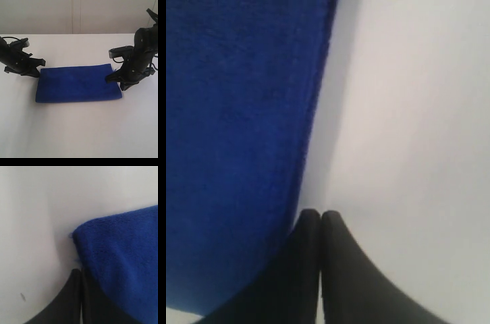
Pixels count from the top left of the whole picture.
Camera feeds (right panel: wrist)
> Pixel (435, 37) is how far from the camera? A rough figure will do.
About 126 mm.
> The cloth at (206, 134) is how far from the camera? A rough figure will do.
About 122 mm.
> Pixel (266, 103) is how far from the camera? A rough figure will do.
About 119 mm.
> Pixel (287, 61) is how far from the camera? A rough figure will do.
About 115 mm.
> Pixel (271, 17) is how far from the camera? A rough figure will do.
About 110 mm.
